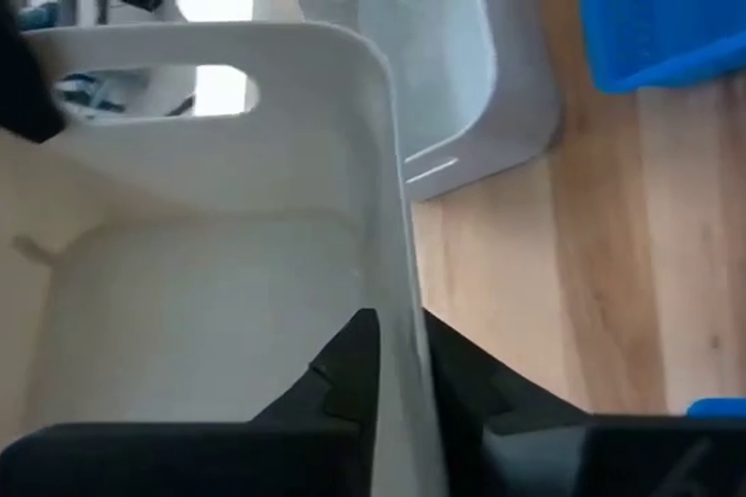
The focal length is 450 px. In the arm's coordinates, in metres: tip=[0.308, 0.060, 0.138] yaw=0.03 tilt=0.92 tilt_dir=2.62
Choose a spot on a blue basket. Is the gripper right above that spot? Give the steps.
Blue basket: at (662, 42)
Spot straight below the gripper: (616, 310)
Offset right in the picture ≈ 0.027 m
Offset up in the picture ≈ 0.119 m
Picture right, in the arm's axes = (cos(yaw), sin(yaw)) = (cos(0.03), sin(0.03)) = (1.000, 0.030)
Picture up, in the arm's axes = (-sin(yaw), cos(yaw)) = (-0.030, 1.000)
Move = offset right * picture right + offset up * picture up = 0.027 * (1.000, 0.030) + 0.119 * (-0.030, 1.000) = (0.023, 0.120) m
Target = tip + move = (0.308, 0.060) + (0.023, 0.120) = (0.331, 0.180) m
Distance to move = sqrt(0.023^2 + 0.120^2) = 0.122 m
Lined up (within 0.02 m)? 0.122 >= 0.02, so no
